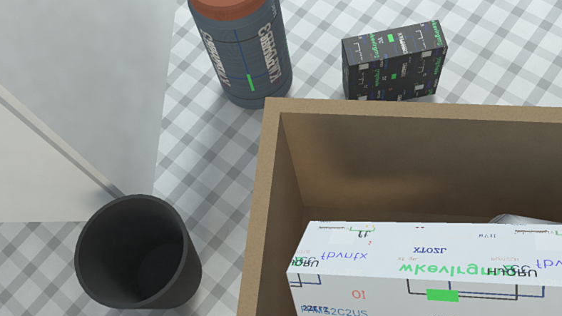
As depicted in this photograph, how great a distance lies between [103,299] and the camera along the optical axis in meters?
0.37

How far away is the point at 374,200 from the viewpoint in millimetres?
428

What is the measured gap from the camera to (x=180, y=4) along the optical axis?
0.57 meters

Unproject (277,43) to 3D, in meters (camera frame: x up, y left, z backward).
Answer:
(0.092, 0.003, -0.433)

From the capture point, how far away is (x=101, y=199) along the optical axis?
16.76 inches

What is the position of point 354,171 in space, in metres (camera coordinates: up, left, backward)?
(-0.009, -0.052, -0.378)

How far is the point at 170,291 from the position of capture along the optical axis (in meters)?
0.37

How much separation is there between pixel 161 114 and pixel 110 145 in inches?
4.67

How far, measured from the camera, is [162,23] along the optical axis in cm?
52.3

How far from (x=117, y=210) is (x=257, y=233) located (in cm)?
15.9

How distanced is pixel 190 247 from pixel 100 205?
0.10 meters

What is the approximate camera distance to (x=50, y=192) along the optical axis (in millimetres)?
413

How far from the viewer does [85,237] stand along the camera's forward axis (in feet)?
1.27

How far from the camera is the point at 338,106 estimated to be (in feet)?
1.00

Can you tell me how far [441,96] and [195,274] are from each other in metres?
0.27

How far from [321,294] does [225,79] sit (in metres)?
0.27

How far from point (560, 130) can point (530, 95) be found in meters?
0.20

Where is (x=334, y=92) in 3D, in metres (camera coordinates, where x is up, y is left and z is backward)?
(0.061, -0.050, -0.504)
